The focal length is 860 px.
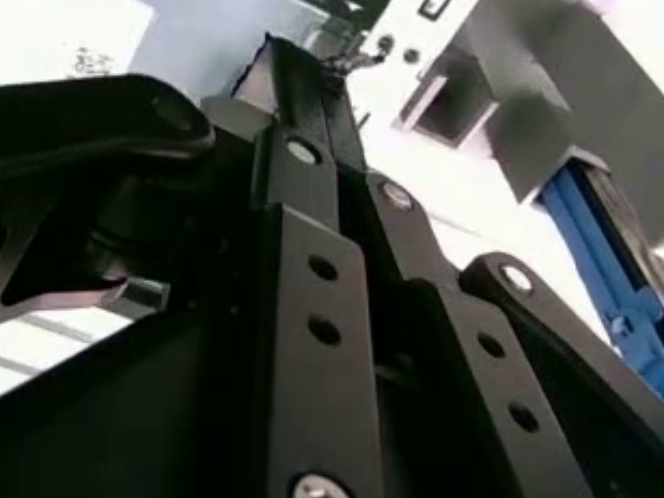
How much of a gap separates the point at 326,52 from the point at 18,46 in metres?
0.08

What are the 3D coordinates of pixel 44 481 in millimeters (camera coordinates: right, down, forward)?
(-22, 18, 65)

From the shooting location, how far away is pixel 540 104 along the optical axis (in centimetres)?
40.0

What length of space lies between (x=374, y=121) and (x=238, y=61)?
37mm

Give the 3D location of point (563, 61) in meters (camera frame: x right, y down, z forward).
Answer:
(0.099, -0.081, 0.373)

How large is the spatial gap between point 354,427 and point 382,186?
5.9 cm

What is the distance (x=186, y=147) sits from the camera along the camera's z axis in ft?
0.35

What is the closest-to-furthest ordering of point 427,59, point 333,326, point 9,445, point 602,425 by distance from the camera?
point 9,445 → point 333,326 → point 602,425 → point 427,59

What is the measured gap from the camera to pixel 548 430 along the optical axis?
0.09 meters

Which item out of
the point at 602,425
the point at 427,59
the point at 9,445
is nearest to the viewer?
the point at 9,445

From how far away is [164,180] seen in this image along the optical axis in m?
0.11

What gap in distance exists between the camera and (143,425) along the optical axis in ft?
0.24

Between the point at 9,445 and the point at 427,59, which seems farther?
the point at 427,59

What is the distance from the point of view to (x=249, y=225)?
0.10m

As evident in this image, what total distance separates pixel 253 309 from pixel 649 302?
263 millimetres

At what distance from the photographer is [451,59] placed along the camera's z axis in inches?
14.71

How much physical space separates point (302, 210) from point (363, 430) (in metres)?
0.04

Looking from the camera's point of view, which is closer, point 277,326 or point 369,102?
point 277,326

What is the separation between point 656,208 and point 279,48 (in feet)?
0.58

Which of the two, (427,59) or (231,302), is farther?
(427,59)

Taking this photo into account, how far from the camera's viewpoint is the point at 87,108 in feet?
0.33

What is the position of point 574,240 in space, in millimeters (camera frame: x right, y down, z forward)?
(97, -4, 362)

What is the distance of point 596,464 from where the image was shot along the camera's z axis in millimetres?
107
